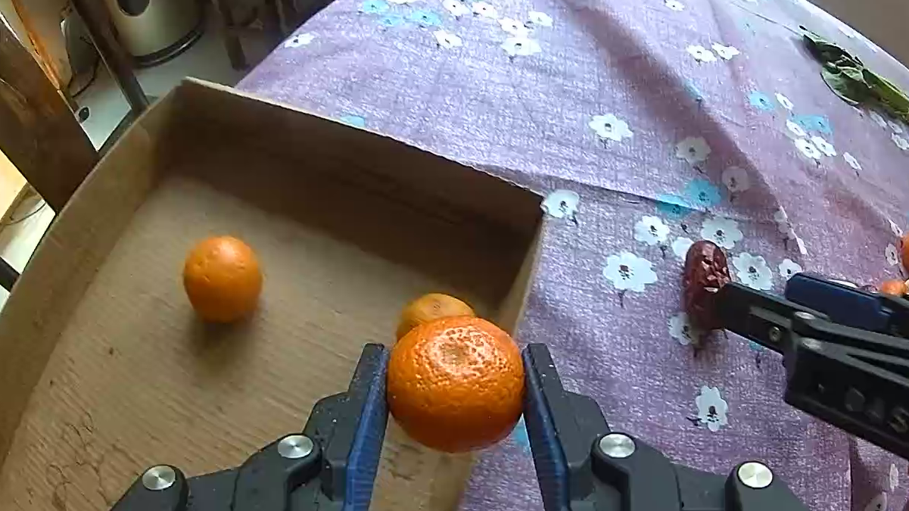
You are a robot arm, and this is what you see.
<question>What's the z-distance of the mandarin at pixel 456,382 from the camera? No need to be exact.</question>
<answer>Roughly 10 cm</answer>
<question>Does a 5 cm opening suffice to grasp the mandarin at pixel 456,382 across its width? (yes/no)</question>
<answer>Yes</answer>
